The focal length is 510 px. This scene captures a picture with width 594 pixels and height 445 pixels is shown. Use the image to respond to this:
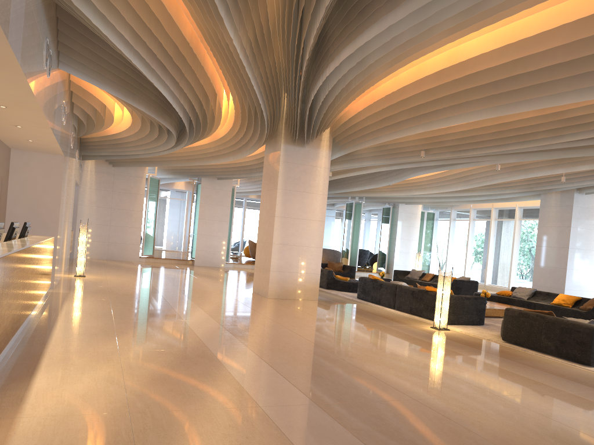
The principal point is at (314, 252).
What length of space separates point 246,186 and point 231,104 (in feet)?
38.3

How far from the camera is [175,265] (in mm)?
19886

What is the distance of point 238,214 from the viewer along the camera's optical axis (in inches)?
1139

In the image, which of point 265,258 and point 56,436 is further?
point 265,258

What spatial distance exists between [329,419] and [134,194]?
1759 centimetres

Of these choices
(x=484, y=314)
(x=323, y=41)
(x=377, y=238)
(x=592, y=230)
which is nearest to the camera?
(x=323, y=41)

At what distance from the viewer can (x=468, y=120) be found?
26.9 feet

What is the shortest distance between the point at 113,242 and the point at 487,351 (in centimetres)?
1584

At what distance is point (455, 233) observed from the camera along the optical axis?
24316mm

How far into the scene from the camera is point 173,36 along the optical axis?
6677 mm

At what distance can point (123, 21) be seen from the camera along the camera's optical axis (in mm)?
5983

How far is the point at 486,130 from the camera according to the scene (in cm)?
988

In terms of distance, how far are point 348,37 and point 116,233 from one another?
16.1 m

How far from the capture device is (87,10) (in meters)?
5.34

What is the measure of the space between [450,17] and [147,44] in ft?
12.1

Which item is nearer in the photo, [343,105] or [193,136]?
[343,105]

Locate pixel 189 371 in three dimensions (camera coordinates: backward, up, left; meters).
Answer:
(-5.04, -1.17, 1.22)

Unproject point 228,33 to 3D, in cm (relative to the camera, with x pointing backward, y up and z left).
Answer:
(-596, 254, 100)

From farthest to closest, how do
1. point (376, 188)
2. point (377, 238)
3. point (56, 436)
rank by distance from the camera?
point (377, 238)
point (376, 188)
point (56, 436)

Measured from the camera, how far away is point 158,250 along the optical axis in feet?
89.4

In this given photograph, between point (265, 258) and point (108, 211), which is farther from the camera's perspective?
point (108, 211)

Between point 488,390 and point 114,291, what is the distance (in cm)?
783

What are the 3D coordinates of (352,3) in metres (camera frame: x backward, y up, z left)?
(-5.27, 2.55, -0.39)
